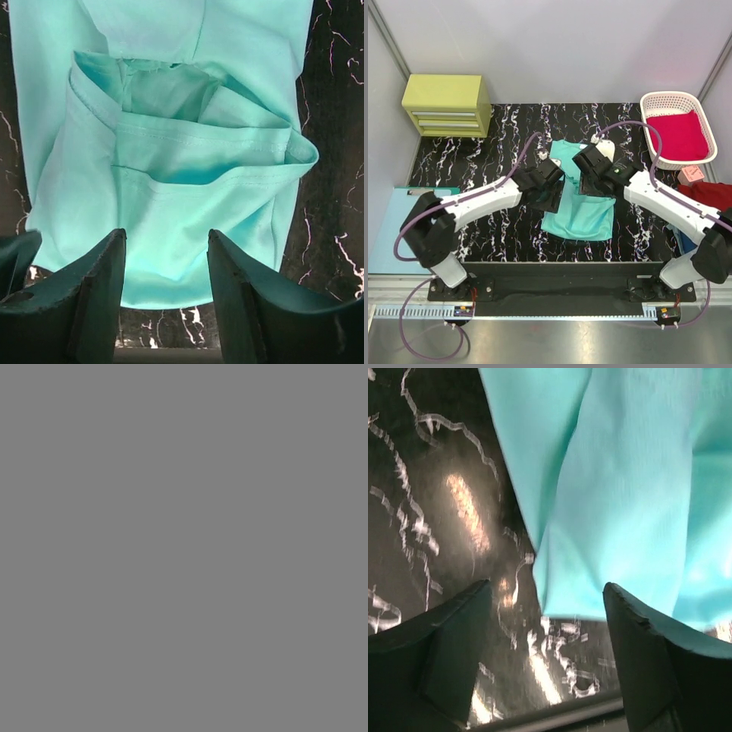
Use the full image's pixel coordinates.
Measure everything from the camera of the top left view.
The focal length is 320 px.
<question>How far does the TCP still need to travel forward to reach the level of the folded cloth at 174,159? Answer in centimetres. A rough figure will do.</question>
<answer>Estimated 10 centimetres.</answer>
